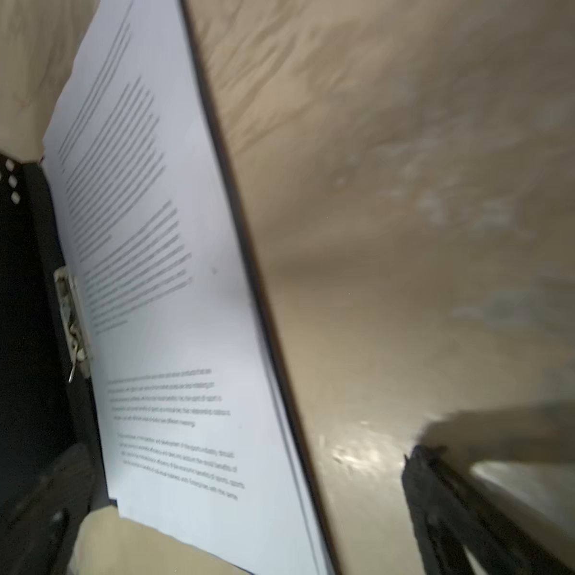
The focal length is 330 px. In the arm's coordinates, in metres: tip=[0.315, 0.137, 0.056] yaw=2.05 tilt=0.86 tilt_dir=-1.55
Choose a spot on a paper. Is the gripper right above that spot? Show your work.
Paper: at (201, 458)
Spot straight below the gripper: (326, 414)
Gap right in the image ≈ -0.074 m
Gap up in the image ≈ -0.049 m
Image right, in the arm's axes = (cos(yaw), sin(yaw)) = (cos(2.05), sin(2.05)) = (-0.461, 0.887)
Image up, in the arm's axes = (-sin(yaw), cos(yaw)) = (-0.887, -0.461)
Move = gap right · image right + gap up · image up = -0.074 · (-0.461, 0.887) + (-0.049) · (-0.887, -0.461) = (0.078, -0.043) m
Target = tip + move = (0.315, 0.137) + (0.078, -0.043) = (0.393, 0.094) m
Distance to move = √(0.078² + (-0.043)²) = 0.089 m
Lined up (within 0.02 m)? 0.089 ≥ 0.02, so no
